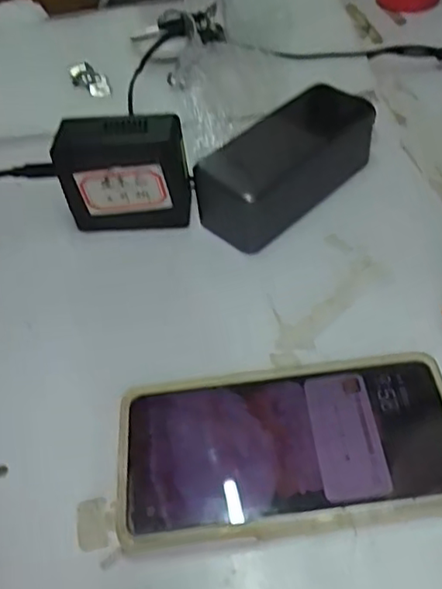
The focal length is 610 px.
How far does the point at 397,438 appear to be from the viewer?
0.301 m

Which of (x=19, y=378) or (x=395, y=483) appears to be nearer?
(x=395, y=483)

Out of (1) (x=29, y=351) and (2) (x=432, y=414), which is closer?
(2) (x=432, y=414)

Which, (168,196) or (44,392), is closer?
(168,196)

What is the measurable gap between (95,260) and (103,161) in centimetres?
7.9

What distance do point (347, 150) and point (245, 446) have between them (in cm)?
21.5

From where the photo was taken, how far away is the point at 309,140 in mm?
376

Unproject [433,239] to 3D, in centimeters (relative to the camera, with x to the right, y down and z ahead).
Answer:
(13.9, -3.6, 39.6)

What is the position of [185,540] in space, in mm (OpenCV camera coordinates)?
(-15, 109, 278)

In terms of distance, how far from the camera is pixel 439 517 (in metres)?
0.281

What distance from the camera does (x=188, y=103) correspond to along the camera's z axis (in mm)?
474

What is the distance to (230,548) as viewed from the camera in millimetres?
281

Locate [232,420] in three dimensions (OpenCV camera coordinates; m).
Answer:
(0.006, 0.063, 0.313)

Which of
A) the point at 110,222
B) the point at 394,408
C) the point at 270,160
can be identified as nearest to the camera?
the point at 394,408

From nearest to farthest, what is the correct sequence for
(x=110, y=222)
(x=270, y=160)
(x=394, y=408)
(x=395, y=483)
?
(x=395, y=483) < (x=394, y=408) < (x=270, y=160) < (x=110, y=222)

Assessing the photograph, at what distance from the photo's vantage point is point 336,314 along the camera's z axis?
1.192 ft

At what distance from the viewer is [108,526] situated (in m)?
0.295

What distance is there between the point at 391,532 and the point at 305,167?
21.4 cm

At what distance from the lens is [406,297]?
36.9cm

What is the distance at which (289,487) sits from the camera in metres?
0.287

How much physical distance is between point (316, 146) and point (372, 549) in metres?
0.228

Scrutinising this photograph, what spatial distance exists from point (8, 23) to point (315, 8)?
30.3cm
